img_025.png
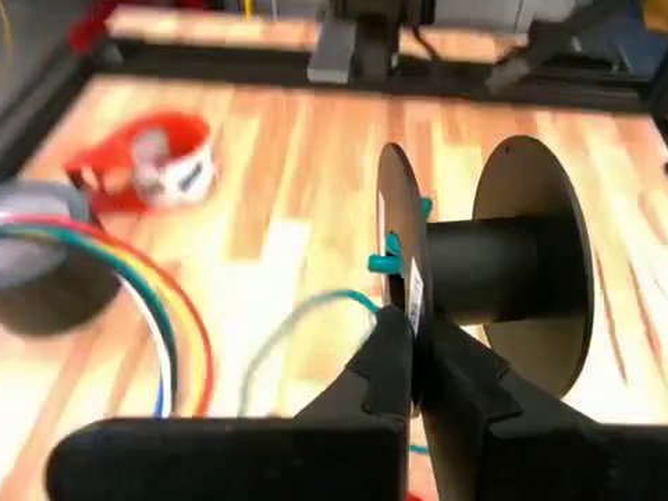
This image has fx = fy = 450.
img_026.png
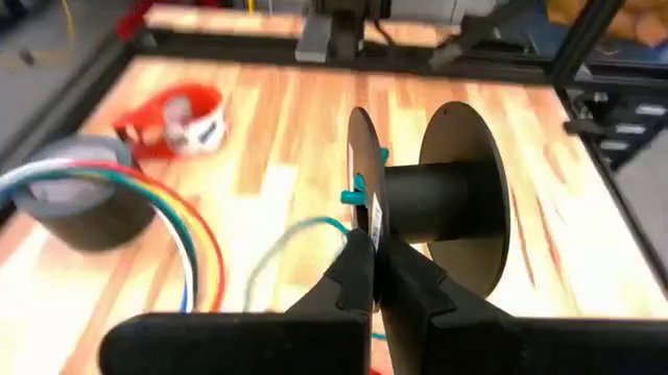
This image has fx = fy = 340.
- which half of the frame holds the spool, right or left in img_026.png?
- Right.
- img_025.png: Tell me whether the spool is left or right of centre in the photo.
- Right.
